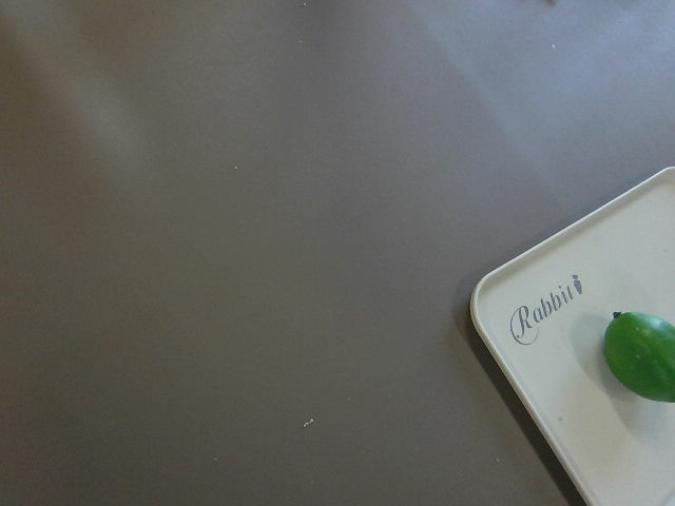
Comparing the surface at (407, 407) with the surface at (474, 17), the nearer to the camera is the surface at (407, 407).
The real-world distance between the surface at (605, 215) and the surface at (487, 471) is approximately 0.254m.
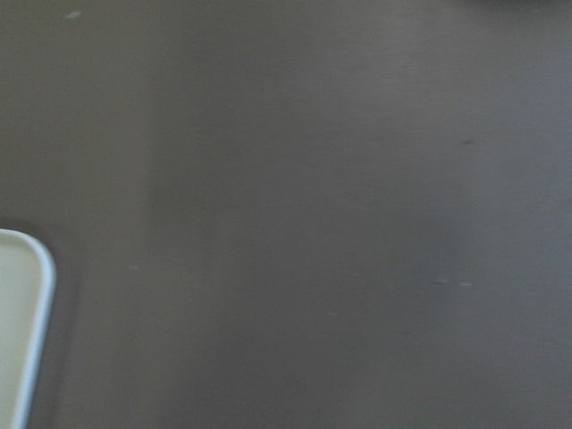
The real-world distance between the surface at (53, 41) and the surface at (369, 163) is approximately 0.256m.
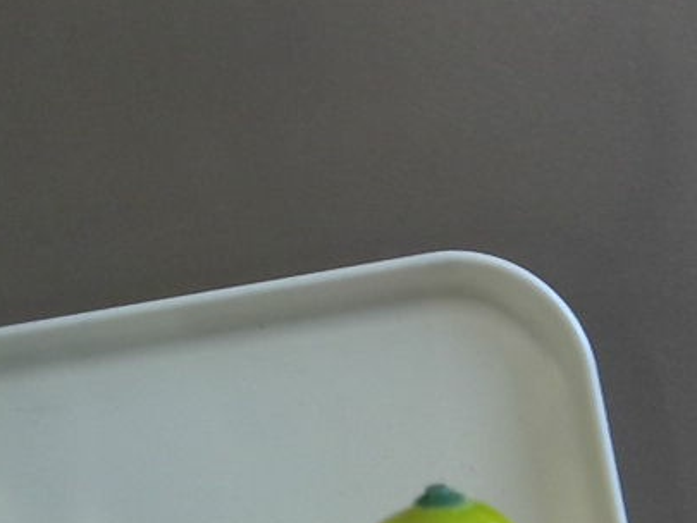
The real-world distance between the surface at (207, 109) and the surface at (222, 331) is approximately 0.064m.
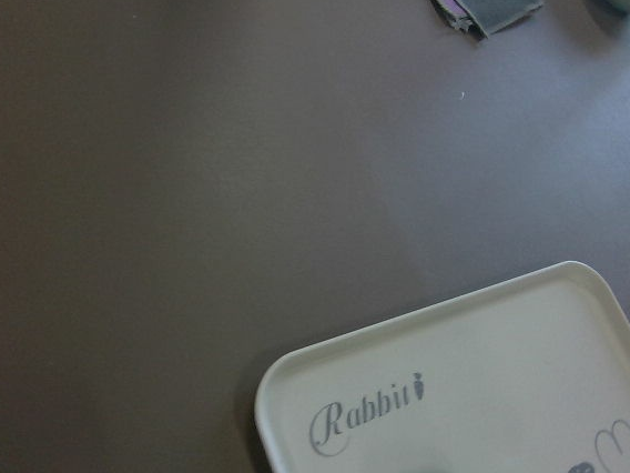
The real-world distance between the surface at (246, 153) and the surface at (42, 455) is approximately 0.214m.
